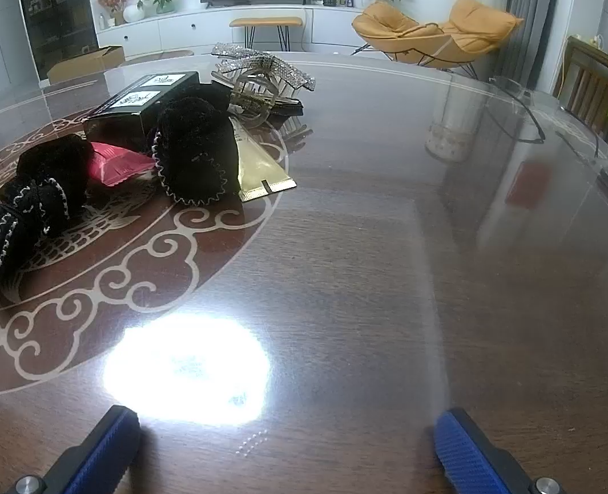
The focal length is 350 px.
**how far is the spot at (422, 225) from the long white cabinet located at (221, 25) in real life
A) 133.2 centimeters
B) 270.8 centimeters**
B

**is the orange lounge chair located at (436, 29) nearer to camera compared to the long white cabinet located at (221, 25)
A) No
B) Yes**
B

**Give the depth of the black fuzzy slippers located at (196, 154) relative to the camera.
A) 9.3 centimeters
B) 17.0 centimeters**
B

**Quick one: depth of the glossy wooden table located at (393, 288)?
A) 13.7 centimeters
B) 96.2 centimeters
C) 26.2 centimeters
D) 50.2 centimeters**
A

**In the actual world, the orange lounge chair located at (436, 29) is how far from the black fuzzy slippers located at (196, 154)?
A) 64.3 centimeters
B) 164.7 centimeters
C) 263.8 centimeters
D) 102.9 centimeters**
B

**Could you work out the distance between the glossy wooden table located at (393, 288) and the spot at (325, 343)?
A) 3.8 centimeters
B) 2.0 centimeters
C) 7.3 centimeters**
A

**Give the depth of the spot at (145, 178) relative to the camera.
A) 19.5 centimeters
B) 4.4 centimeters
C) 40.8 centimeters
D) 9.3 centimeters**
A

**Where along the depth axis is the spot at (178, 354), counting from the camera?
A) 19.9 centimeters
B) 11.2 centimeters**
B

